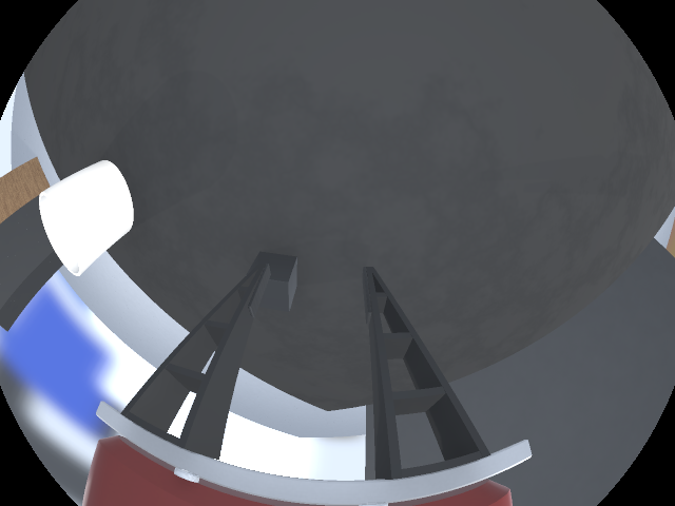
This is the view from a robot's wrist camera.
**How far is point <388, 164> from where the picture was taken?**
Around 130 millimetres

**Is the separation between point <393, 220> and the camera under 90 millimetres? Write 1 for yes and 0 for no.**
0

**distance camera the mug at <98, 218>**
Around 110 millimetres

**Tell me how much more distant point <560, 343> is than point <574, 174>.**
Around 194 millimetres

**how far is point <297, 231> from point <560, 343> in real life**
Around 596 millimetres

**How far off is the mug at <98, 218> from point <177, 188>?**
Around 83 millimetres

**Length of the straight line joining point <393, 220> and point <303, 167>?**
Around 70 millimetres

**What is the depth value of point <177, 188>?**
Around 143 millimetres

